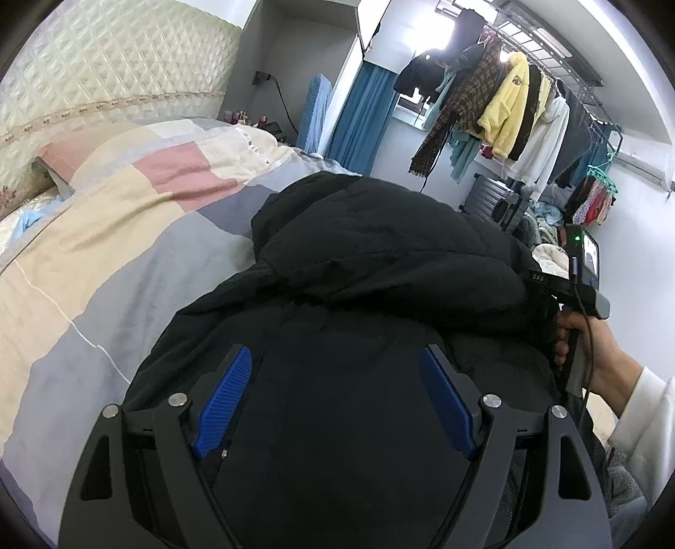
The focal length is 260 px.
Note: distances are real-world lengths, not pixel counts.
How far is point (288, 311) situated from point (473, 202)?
7.639 ft

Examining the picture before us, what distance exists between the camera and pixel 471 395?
7.2 cm

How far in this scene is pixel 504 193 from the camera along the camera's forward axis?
1.61 metres

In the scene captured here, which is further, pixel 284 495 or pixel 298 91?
pixel 298 91

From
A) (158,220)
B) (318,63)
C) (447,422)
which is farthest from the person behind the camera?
(318,63)

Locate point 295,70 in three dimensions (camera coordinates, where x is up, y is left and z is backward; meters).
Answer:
(1.133, 0.210, -1.069)

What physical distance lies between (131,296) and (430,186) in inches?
95.32

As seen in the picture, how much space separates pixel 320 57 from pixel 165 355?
1520 mm

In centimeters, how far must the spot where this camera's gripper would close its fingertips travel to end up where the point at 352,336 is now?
8.8

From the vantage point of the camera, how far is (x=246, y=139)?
620 millimetres

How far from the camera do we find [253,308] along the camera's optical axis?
206mm

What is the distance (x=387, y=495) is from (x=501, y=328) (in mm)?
276

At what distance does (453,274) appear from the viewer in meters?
0.23

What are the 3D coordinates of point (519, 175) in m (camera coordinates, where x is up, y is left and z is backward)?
(0.655, -1.178, -1.247)

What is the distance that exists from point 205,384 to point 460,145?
2018 mm

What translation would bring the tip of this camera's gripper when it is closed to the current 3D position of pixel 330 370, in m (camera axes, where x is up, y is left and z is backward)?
(-0.031, 0.003, -0.050)

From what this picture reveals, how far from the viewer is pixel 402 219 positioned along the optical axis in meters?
0.24

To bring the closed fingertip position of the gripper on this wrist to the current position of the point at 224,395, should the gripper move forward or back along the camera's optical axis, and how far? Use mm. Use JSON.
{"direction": "back", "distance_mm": 49}

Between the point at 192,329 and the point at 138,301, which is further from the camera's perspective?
the point at 138,301

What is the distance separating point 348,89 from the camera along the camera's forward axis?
4.905 feet

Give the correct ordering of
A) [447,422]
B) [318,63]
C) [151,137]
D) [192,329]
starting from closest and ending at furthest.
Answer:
[447,422]
[192,329]
[151,137]
[318,63]

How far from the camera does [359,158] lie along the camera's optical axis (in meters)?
2.01

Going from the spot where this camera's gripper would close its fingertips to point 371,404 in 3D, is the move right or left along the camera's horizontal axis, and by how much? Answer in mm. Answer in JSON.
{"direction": "right", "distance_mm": 26}

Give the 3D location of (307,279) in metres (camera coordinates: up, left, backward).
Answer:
(-0.001, 0.022, -0.212)

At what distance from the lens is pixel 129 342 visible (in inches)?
6.25

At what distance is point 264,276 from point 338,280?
6.2 cm

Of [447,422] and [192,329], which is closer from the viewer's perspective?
[447,422]
